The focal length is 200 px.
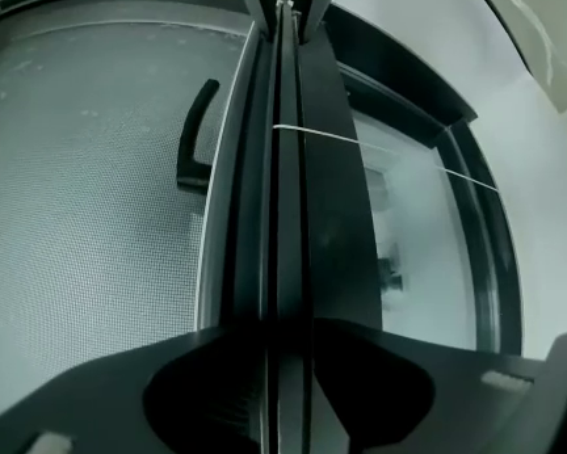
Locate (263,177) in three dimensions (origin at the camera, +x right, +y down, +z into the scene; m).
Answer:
(-0.012, -0.030, 0.117)

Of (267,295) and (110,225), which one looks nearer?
(267,295)

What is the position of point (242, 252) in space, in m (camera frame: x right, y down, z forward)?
(-0.022, 0.014, 0.106)

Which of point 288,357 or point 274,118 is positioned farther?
point 274,118

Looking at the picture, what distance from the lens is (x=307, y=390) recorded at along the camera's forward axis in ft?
0.304

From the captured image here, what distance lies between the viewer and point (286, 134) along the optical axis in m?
0.128

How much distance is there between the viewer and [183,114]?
0.660 feet

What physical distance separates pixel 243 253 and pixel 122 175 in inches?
6.45

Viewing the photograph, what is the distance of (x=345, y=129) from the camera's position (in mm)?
147

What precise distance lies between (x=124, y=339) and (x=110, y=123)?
229mm

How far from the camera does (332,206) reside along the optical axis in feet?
0.405

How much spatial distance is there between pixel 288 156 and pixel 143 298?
16.1cm

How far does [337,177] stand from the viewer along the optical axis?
131mm

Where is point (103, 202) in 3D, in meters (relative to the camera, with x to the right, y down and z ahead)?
(-0.172, -0.023, 0.150)

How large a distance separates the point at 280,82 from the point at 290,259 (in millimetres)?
139

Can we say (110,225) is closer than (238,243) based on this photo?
No

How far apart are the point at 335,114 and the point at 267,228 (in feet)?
0.374

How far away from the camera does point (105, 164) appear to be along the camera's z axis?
0.519ft

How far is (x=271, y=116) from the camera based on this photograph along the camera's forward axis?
0.130 meters

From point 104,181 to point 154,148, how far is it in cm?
6.1

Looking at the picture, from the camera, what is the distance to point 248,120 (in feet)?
0.411
